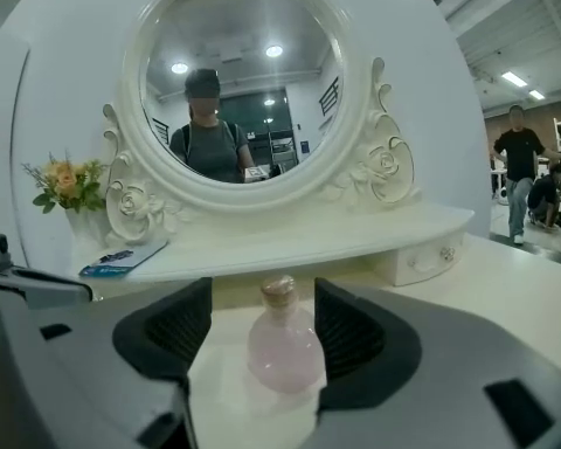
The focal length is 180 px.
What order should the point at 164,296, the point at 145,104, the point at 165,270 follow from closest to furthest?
1. the point at 164,296
2. the point at 165,270
3. the point at 145,104

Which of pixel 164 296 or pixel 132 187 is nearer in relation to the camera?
pixel 164 296

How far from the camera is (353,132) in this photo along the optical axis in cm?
28.2

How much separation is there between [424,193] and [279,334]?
398 millimetres

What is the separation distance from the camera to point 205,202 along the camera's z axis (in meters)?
0.289

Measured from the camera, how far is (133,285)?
0.678 ft

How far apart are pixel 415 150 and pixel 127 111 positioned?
60.0 cm

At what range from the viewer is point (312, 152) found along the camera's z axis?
12.02 inches

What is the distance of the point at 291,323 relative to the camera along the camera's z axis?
14.3 centimetres

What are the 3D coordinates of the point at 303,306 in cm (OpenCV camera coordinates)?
(3.5, 12.2, 25.6)

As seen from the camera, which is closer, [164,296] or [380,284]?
[164,296]

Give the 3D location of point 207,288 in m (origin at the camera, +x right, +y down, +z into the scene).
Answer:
(-0.039, 0.036, 0.090)

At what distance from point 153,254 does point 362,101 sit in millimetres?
472

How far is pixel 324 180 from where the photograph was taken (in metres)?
0.299

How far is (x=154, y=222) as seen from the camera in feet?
0.983

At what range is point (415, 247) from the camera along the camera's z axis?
0.752ft

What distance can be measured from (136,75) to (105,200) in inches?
11.23

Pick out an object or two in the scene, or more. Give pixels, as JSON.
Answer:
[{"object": "small pale pink glass bottle", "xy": [285, 349]}]
